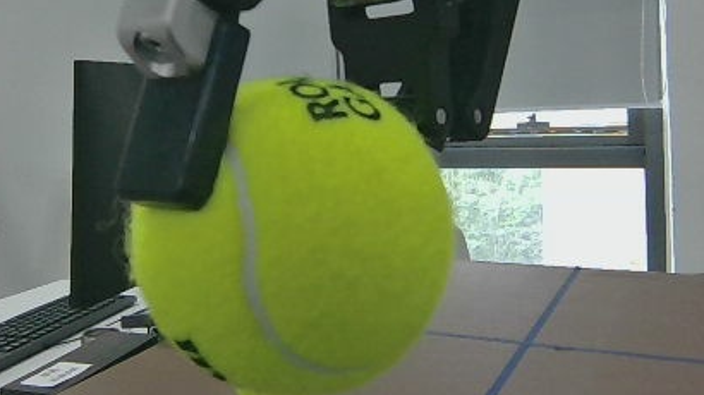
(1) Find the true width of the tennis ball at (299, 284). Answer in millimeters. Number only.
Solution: 67
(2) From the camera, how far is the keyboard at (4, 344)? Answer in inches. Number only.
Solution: 49.5
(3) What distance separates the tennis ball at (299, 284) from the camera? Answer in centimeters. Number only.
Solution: 15.3
